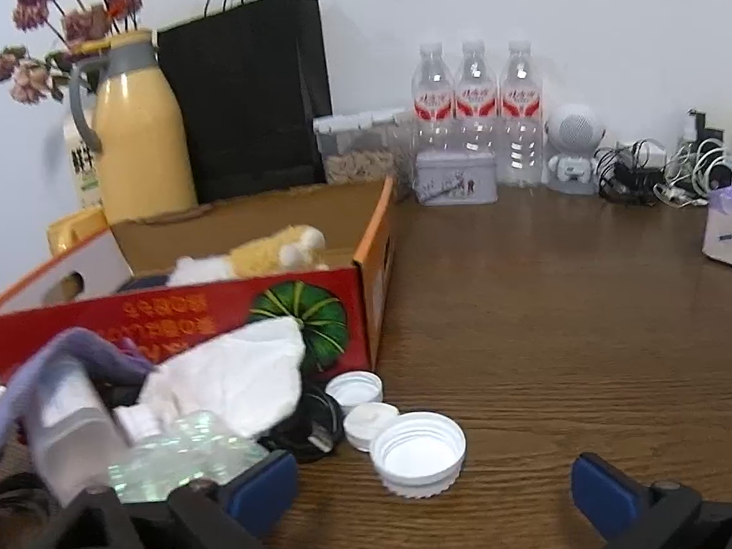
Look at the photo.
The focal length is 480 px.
The breadth of the white bottle cap near (420, 453) is about 1.5 inches.
Between the black bag near (245, 69) and the red cardboard box, the object deeper in the scene is the black bag.
